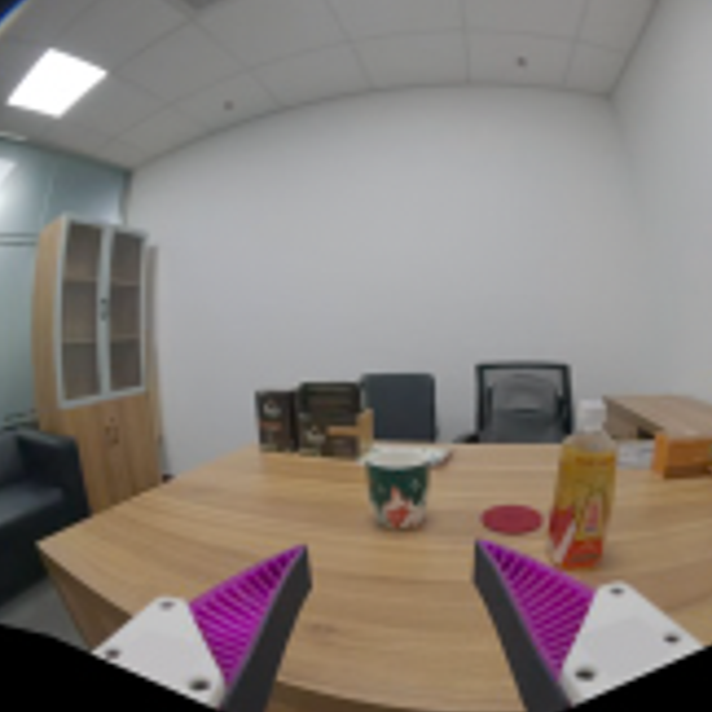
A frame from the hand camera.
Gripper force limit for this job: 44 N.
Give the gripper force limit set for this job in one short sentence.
The gripper force limit is 44 N.
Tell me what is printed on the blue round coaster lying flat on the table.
The round coaster is red, not blue.
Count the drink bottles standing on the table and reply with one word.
One
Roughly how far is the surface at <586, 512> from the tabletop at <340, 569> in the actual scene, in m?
Around 0.28 m.
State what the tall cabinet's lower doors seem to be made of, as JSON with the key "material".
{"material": "wood"}
